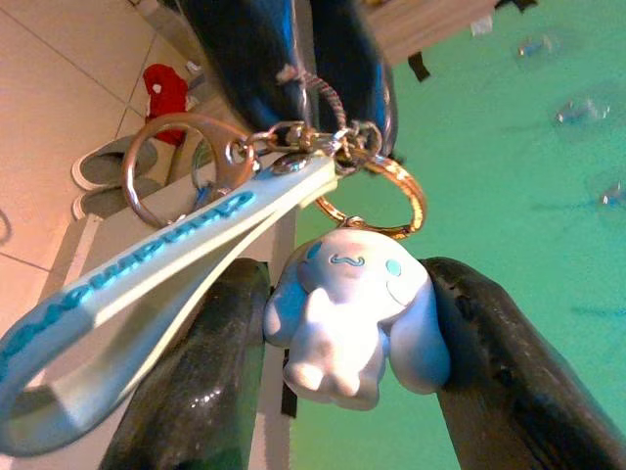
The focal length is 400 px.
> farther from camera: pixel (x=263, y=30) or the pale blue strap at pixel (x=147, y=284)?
Pixel (x=263, y=30)
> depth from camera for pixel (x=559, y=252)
311 millimeters
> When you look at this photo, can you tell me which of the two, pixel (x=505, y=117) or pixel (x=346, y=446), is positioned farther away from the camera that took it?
Pixel (x=505, y=117)
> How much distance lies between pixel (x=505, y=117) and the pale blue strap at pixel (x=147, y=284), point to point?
429 millimeters
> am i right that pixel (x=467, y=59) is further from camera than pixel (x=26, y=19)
No
